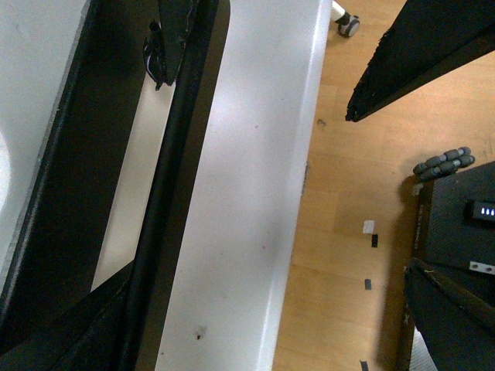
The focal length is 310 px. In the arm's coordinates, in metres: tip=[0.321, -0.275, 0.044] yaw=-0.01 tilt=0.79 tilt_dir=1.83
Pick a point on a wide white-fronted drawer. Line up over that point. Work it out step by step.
Wide white-fronted drawer: pixel (240, 201)
Going straight down, the gripper lands at: (319, 262)
Offset right in the picture ≈ -0.049 m
Offset up in the picture ≈ 0.045 m
Picture right, in the arm's axes = (cos(yaw), sin(yaw)) = (cos(-0.01), sin(-0.01)) = (1.000, -0.010)
Picture up, in the arm's axes = (-sin(yaw), cos(yaw)) = (0.010, 1.000)
Move = offset right × picture right + offset up × picture up = -0.049 × (1.000, -0.010) + 0.045 × (0.010, 1.000) = (-0.049, 0.045) m
Goal = tip + move = (0.321, -0.275) + (-0.049, 0.045) = (0.272, -0.230) m
Length of the move = √((-0.049)² + 0.045²) = 0.067 m
Lined up to begin with (within 0.02 m)? 0.067 ≥ 0.02, so no
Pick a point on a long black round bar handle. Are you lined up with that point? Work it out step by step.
Long black round bar handle: pixel (155, 232)
Going straight down, the gripper lands at: (319, 262)
Offset right in the picture ≈ -0.026 m
Offset up in the picture ≈ 0.005 m
Picture right, in the arm's axes = (cos(yaw), sin(yaw)) = (cos(-0.01), sin(-0.01)) = (1.000, -0.010)
Picture up, in the arm's axes = (-sin(yaw), cos(yaw)) = (0.010, 1.000)
Move = offset right × picture right + offset up × picture up = -0.026 × (1.000, -0.010) + 0.005 × (0.010, 1.000) = (-0.026, 0.005) m
Goal = tip + move = (0.321, -0.275) + (-0.026, 0.005) = (0.295, -0.270) m
Length of the move = √((-0.026)² + 0.005²) = 0.026 m
Lined up (within 0.02 m)? 0.026 ≥ 0.02, so no
